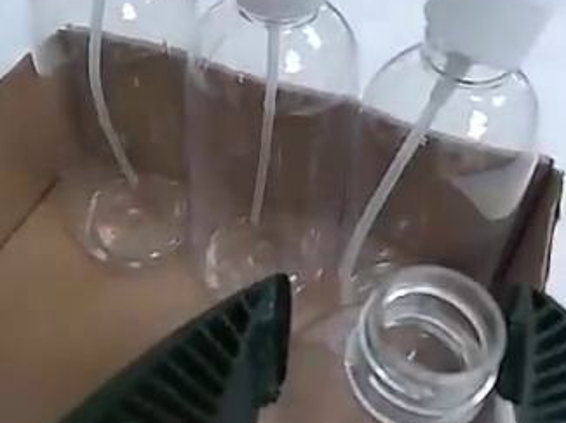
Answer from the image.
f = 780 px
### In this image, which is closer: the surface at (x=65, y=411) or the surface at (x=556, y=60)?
surface at (x=65, y=411)

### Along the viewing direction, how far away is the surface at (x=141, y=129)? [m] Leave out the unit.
0.227

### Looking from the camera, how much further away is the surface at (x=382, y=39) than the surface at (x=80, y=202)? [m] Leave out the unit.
0.078

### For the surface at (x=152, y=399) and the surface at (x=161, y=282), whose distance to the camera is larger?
surface at (x=161, y=282)

